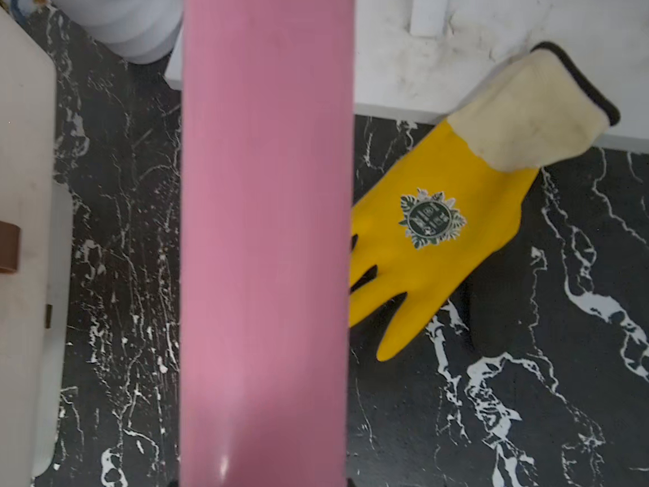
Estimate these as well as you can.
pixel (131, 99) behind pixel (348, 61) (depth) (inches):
12.4
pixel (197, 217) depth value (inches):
2.6
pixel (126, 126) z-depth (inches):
15.1
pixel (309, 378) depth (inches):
2.6
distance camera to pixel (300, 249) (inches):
2.6
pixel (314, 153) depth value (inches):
2.7
